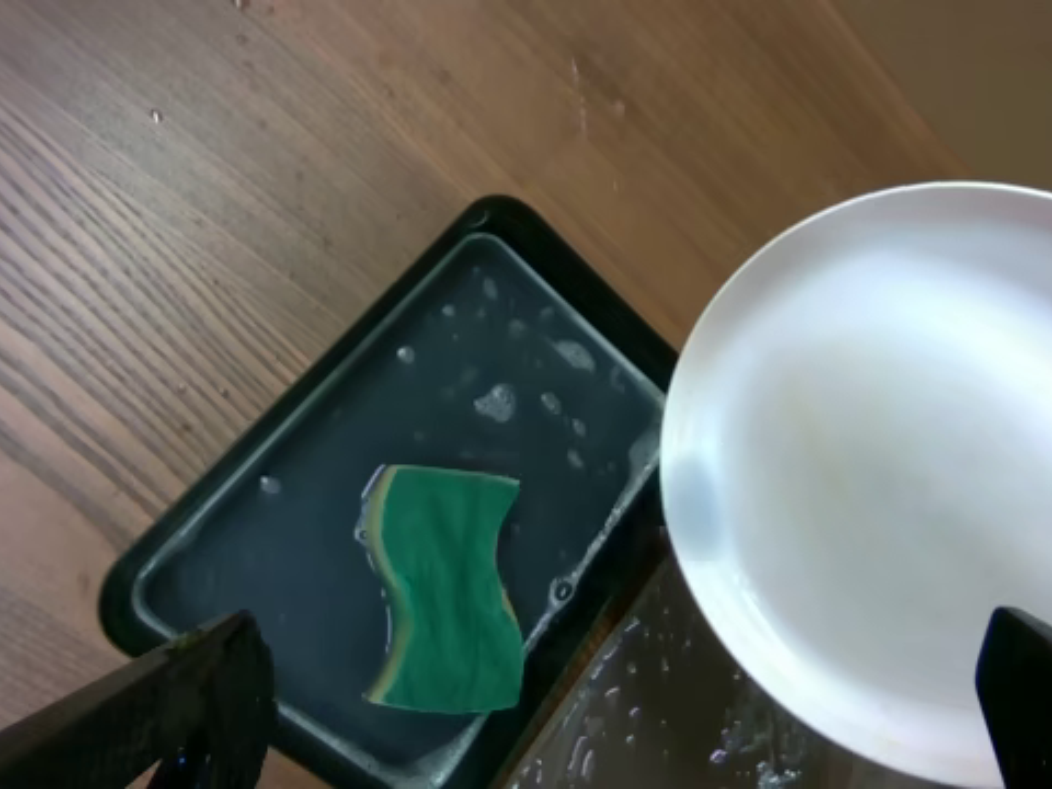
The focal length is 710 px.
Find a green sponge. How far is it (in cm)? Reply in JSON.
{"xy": [446, 588], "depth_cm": 35.2}
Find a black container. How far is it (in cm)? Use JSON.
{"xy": [253, 527], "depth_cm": 33.0}
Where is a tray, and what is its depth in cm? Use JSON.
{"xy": [658, 702], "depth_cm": 41.1}
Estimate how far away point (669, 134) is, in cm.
48.5
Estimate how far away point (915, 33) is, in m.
0.570
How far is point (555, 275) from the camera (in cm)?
41.7
